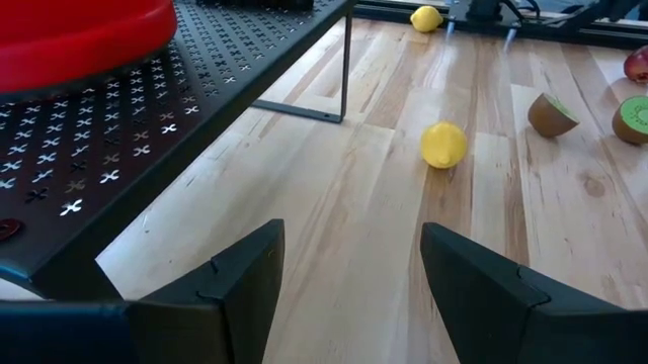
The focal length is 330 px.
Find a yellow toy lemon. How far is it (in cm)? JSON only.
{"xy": [443, 137], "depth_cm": 31.0}
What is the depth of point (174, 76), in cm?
17.7
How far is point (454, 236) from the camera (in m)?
0.093
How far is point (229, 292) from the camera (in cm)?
6.1
